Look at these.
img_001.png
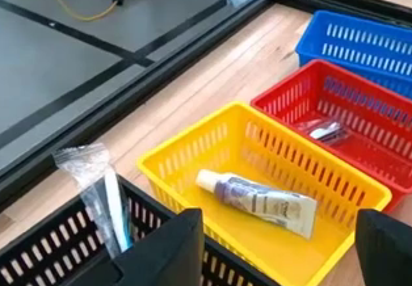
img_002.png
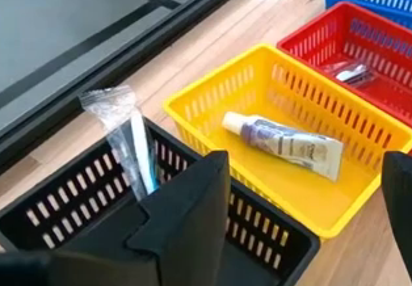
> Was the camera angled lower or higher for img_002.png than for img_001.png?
lower
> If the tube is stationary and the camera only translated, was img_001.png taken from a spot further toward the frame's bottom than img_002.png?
no
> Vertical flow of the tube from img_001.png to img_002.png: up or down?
up
